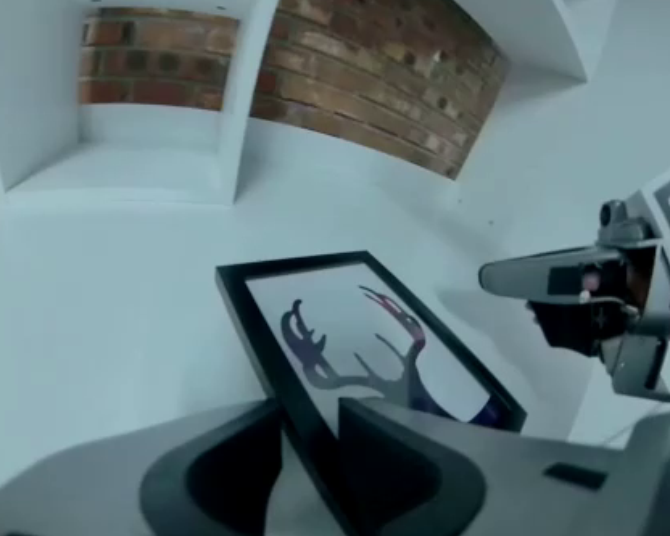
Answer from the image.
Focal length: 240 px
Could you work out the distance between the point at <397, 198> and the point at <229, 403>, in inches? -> 21.2 inches.
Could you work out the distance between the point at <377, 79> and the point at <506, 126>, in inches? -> 15.6 inches.
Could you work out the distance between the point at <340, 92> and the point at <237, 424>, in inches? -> 25.2 inches.
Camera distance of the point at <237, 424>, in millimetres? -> 75 millimetres.
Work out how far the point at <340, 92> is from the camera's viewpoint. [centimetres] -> 50.6 centimetres.
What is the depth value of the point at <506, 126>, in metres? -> 0.583 metres.
